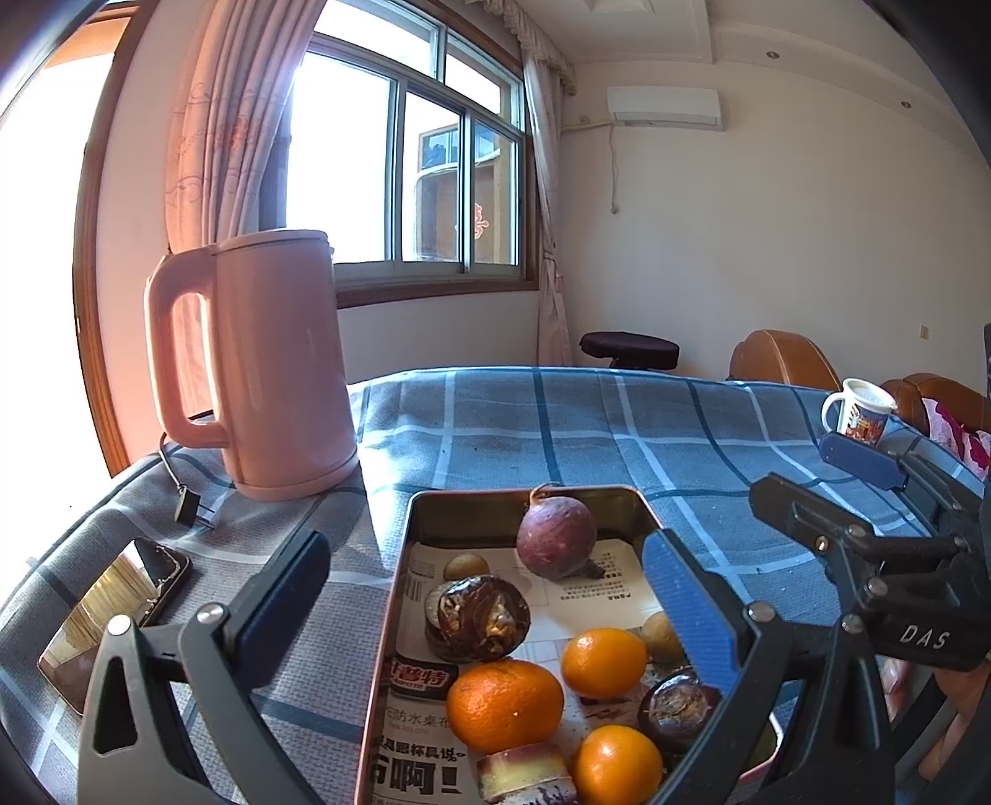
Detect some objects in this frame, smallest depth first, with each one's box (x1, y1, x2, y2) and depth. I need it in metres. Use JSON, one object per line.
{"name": "dark brown round snack", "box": [638, 666, 721, 757], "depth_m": 0.108}
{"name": "orange citrus fruit", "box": [446, 659, 564, 755], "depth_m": 0.109}
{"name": "orange citrus fruit", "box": [561, 628, 647, 699], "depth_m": 0.134}
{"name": "dark brown round snack", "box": [437, 575, 531, 661], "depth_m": 0.140}
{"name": "small brown round fruit", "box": [640, 612, 684, 666], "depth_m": 0.154}
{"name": "red onion", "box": [516, 484, 597, 580], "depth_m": 0.201}
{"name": "small brown round fruit", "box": [443, 553, 490, 581], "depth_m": 0.216}
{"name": "black power plug", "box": [157, 411, 214, 529], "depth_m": 0.224}
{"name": "metal tray", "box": [353, 486, 782, 805], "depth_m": 0.245}
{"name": "pink electric kettle", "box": [145, 230, 357, 501], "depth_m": 0.289}
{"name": "black stool", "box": [579, 331, 679, 370], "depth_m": 1.982}

